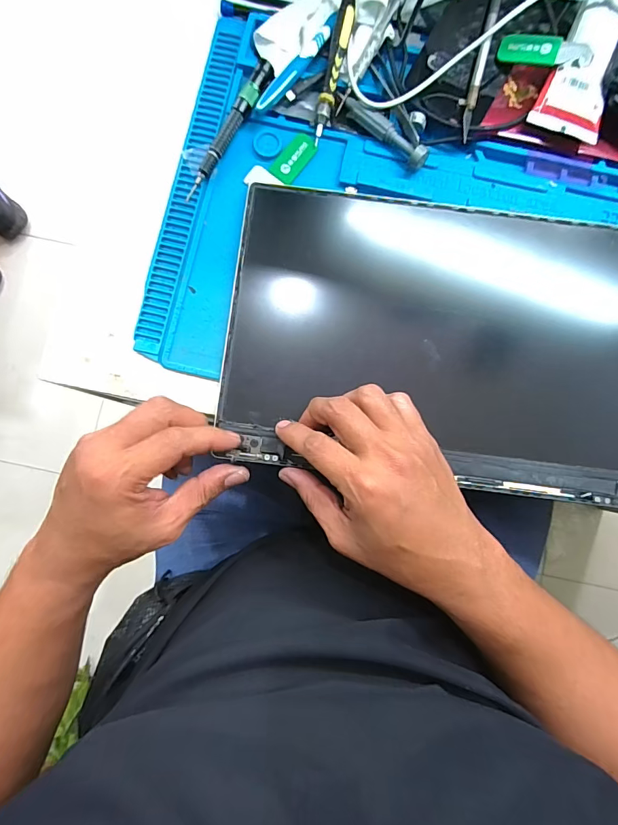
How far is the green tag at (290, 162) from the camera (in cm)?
34.3
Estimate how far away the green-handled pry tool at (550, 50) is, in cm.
32.7
